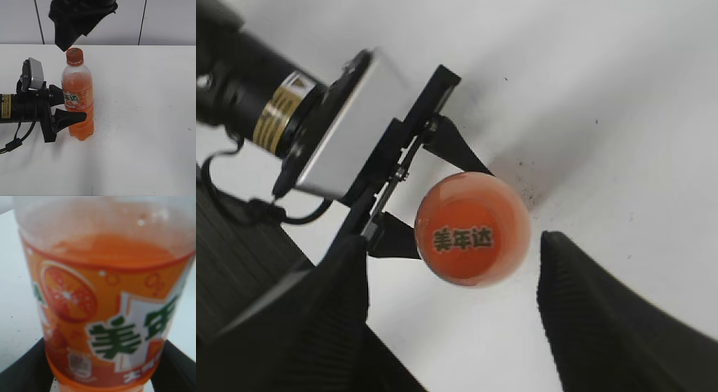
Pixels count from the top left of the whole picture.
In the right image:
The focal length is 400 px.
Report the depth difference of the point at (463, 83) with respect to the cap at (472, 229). 25.0 centimetres more distance.
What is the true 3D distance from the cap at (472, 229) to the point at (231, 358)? Just about 9.6 centimetres.
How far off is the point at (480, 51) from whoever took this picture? 40.0 centimetres.
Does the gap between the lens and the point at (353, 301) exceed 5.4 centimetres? Yes.
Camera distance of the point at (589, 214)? The point at (589, 214) sits about 38.2 centimetres away.
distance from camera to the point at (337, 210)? Somewhere near 40.6 centimetres.
